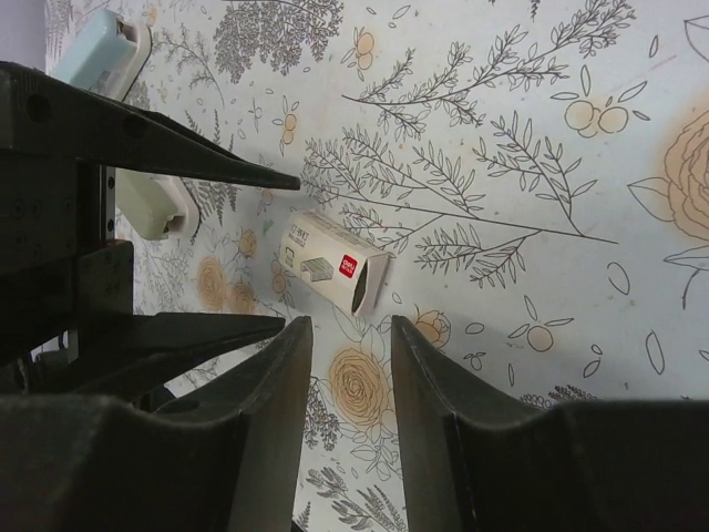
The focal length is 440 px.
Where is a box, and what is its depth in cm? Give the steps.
Pixel: (328, 257)
Edge pixels: (315, 290), (350, 232)
Size in pixels = sqrt((350 - 315)**2 + (290 - 232)**2) = 68 px
Real size ~ 3.2 cm
Depth = focal length * real size / size in pixels = 440 * 3.2 / 68 = 20.7 cm
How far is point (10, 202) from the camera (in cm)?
13.0
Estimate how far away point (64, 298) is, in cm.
17.1
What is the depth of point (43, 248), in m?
0.148
